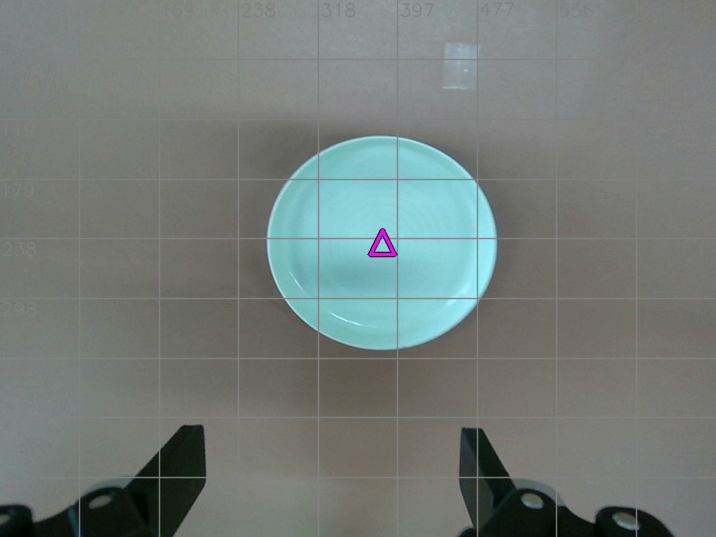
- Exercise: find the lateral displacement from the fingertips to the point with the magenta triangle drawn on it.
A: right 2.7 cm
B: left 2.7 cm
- A
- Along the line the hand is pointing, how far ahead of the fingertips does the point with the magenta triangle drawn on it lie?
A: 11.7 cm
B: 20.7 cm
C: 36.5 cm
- B
